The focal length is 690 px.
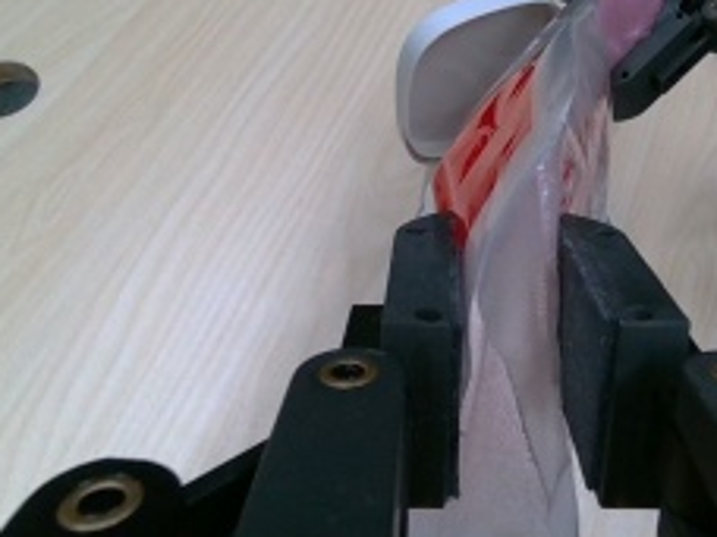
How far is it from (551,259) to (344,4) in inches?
17.75

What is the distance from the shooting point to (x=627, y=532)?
0.326 m

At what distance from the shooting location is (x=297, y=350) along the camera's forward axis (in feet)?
1.246

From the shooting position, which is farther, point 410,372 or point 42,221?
point 42,221

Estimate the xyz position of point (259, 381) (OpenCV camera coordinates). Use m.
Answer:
(-0.051, 0.060, 0.372)

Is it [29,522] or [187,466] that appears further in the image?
[187,466]

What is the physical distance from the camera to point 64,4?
51.3 cm

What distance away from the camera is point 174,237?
0.417m

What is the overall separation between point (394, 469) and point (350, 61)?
452 millimetres

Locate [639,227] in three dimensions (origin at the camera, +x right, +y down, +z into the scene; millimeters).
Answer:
(178, -26, 412)

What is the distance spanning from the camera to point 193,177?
0.438m

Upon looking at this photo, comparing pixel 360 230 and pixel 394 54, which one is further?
pixel 394 54

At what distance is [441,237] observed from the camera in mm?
109

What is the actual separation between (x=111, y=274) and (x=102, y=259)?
0.012m

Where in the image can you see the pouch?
(533, 164)

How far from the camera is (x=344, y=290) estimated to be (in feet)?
1.301

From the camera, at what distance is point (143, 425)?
364mm

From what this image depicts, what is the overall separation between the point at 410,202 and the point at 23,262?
0.221m
